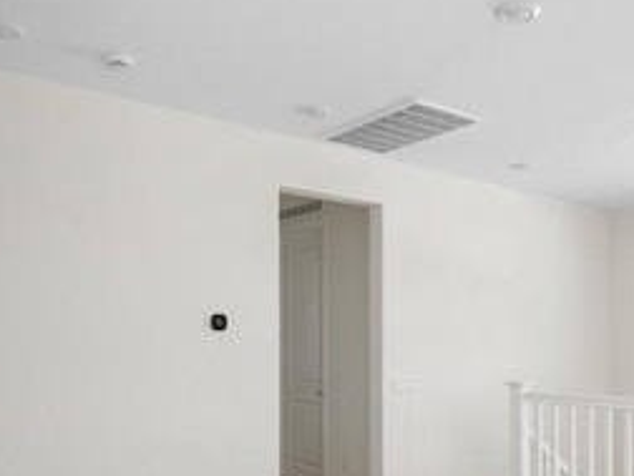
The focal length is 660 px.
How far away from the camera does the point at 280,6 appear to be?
283cm

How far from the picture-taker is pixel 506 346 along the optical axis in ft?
18.0

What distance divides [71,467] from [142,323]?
0.83 meters

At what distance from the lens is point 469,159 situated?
192 inches

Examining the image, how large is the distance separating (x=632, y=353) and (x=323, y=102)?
4.43 metres

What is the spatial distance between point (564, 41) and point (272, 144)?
2.00 meters

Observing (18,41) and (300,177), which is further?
(300,177)

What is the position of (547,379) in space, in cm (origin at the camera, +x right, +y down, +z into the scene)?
(216, 132, 579)

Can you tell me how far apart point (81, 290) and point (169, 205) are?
70cm

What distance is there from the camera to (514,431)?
4.03 metres

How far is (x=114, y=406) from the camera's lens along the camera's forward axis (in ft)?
12.0

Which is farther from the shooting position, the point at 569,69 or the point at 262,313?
the point at 262,313

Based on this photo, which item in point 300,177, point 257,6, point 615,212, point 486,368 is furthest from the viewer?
point 615,212

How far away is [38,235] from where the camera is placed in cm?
357

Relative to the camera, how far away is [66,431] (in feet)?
11.5

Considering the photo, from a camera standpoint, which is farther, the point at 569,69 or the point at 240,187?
the point at 240,187

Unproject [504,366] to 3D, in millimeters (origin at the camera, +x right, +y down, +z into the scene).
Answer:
(1645, 1126, 5463)

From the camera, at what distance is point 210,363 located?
399 cm

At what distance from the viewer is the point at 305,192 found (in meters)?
4.56

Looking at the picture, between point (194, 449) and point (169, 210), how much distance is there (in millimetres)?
1391

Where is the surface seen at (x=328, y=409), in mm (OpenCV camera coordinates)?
(122, 1502, 5585)

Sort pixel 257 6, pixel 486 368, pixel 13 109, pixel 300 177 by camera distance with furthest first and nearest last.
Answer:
pixel 486 368 → pixel 300 177 → pixel 13 109 → pixel 257 6

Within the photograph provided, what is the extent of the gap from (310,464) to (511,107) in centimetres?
368
